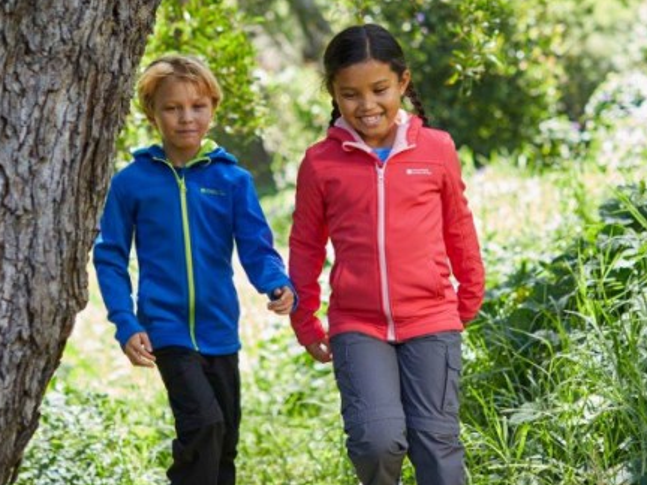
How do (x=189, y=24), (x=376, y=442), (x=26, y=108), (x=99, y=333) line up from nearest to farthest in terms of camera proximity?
(x=26, y=108), (x=376, y=442), (x=189, y=24), (x=99, y=333)

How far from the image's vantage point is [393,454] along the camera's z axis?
3.74 m

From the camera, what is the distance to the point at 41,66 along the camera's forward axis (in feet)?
10.2

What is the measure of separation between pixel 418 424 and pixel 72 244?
1.19 m

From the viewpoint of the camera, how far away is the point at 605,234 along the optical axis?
508 centimetres

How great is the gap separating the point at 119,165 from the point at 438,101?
554cm

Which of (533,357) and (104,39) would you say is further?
(533,357)

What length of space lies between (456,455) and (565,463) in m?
0.44

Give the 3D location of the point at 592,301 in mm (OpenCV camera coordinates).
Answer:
(906, 199, 4518)

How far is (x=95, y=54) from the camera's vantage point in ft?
10.5

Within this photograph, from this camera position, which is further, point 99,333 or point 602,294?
point 99,333

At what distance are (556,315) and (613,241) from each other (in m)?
0.38

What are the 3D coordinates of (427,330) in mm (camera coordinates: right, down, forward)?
(297, 250, 3839)

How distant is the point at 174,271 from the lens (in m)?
4.10

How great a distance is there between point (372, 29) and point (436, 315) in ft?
2.85

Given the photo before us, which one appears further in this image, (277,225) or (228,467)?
(277,225)

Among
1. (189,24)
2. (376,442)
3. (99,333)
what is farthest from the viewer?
(99,333)

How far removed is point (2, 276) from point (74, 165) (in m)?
0.32

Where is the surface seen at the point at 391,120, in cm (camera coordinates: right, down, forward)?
(20, -36, 395)

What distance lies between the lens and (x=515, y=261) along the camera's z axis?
6.27 m

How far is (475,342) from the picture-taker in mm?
5032

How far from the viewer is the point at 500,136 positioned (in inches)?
511

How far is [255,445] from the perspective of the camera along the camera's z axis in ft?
19.3
